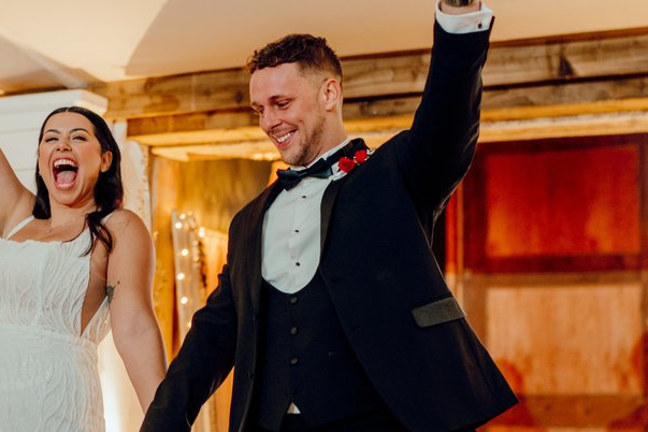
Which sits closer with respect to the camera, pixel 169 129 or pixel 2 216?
pixel 2 216

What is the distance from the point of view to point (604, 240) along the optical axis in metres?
6.42

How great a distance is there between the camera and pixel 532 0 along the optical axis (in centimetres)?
385

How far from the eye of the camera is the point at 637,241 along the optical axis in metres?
6.35

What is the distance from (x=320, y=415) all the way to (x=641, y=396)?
4793 mm

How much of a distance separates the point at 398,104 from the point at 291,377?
274 centimetres

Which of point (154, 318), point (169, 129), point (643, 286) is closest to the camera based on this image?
point (154, 318)

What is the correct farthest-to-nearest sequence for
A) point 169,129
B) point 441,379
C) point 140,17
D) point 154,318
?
point 169,129 → point 140,17 → point 154,318 → point 441,379

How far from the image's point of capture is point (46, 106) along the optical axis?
495 centimetres

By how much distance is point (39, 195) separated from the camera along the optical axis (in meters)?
2.97

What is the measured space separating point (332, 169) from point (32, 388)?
3.50 ft

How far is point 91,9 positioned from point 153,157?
1189mm

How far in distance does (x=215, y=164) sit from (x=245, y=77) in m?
1.01

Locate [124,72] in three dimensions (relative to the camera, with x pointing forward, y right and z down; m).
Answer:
(4.80, -0.93, -0.67)

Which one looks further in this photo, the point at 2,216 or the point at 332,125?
the point at 2,216

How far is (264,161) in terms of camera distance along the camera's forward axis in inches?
230

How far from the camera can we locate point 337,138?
2185mm

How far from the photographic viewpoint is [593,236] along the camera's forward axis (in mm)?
6445

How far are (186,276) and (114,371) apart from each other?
23.7 inches

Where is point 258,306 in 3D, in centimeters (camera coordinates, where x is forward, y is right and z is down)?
(202, -13, 18)

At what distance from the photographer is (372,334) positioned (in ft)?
6.14

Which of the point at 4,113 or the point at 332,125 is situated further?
the point at 4,113

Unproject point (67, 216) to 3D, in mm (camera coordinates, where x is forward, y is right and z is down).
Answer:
(2911, -725, 2)
